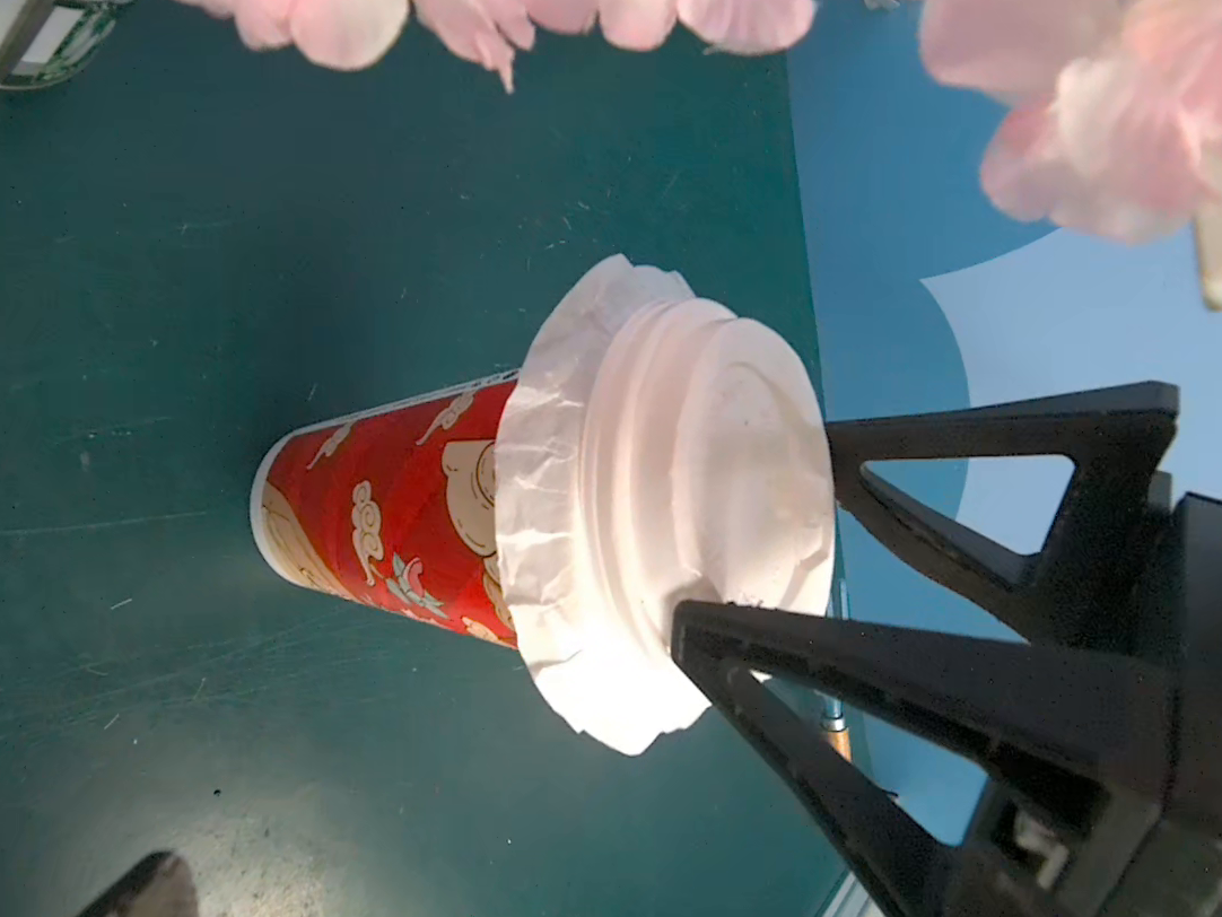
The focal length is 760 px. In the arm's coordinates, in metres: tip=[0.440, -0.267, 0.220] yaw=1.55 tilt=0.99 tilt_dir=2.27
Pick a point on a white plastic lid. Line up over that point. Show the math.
White plastic lid: pixel (663, 468)
Where the gripper would land: (65, 642)
Offset right in the picture ≈ 0.054 m
Offset up in the picture ≈ 0.045 m
Picture right, in the arm's axes = (cos(yaw), sin(yaw)) = (cos(1.55), sin(1.55)) = (0.021, 1.000)
Picture up, in the arm's axes = (-sin(yaw), cos(yaw)) = (-1.000, 0.021)
Move = offset right · picture right + offset up · picture up = 0.054 · (0.021, 1.000) + 0.045 · (-1.000, 0.021) = (-0.044, 0.055) m
New position = tip + move = (0.440, -0.267) + (-0.044, 0.055) = (0.396, -0.212) m
Length of the move = √((-0.044)² + 0.055²) = 0.070 m
Already lined up (within 0.02 m)? 0.070 ≥ 0.02, so no
